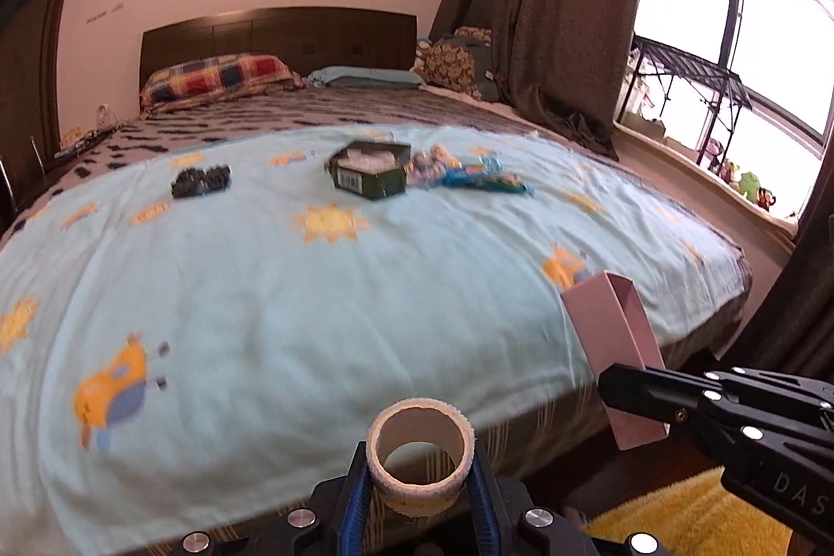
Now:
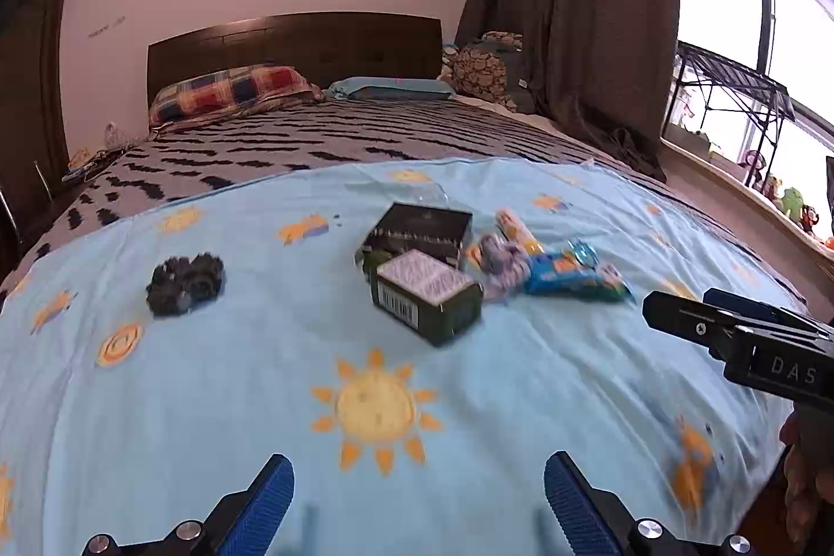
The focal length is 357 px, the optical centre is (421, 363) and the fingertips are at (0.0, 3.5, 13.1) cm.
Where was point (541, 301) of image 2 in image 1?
[454, 189]
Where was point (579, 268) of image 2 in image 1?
[484, 172]
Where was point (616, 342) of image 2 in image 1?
[509, 209]
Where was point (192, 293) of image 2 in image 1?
[208, 183]
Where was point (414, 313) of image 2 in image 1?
[359, 181]
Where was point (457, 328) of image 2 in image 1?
[388, 193]
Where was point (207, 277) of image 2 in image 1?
[219, 176]
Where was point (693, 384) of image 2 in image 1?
[572, 232]
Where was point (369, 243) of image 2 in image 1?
[334, 157]
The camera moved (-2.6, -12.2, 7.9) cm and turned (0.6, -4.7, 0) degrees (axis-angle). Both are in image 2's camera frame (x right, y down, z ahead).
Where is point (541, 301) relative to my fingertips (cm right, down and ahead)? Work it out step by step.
Same point in image 1: (454, 189)
Lens distortion: too large to triangulate
Depth by eye ≈ 23.6 cm
Right of the camera ≈ 8.4 cm
Down from the camera ≈ -4.3 cm
From the fingertips = (right, down, depth) − fingertips = (8.4, -4.3, 23.6) − (0.0, 3.5, 13.1) = (8.4, -7.8, 10.5) cm
Between the fingers? no
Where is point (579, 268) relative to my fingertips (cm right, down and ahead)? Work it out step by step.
Same point in image 1: (484, 172)
Lens distortion: too large to triangulate
Depth by eye ≈ 24.0 cm
Right of the camera ≈ 11.8 cm
Down from the camera ≈ -7.0 cm
From the fingertips = (right, down, depth) − fingertips = (11.8, -7.0, 24.0) − (0.0, 3.5, 13.1) = (11.8, -10.5, 10.9) cm
Between the fingers? no
